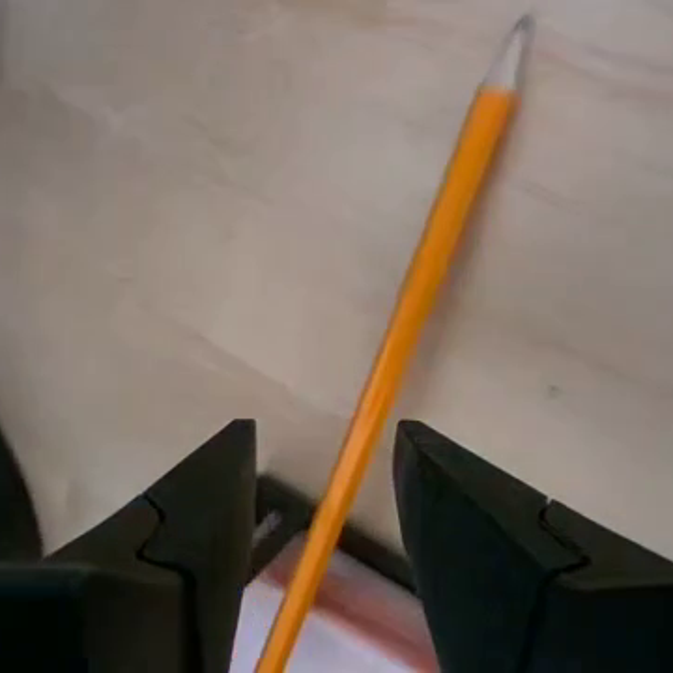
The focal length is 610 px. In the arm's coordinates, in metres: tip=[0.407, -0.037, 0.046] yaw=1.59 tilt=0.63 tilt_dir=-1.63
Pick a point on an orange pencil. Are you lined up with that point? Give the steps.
Orange pencil: pixel (408, 337)
Where the gripper would land if it went straight down: (432, 373)
Error right in the image ≈ -0.003 m
Error up in the image ≈ 0.010 m
Image right, in the arm's axes = (cos(yaw), sin(yaw)) = (cos(1.59), sin(1.59)) = (-0.019, 1.000)
Image up, in the arm's axes = (-sin(yaw), cos(yaw)) = (-1.000, -0.019)
Move = error right * image right + error up * image up = -0.003 * (-0.019, 1.000) + 0.010 * (-1.000, -0.019) = (-0.010, -0.003) m
New position = tip + move = (0.407, -0.037) + (-0.010, -0.003) = (0.397, -0.040) m
Distance to move = sqrt((-0.010)^2 + (-0.003)^2) = 0.010 m
Lined up (within 0.02 m)? 0.010 < 0.02, so yes
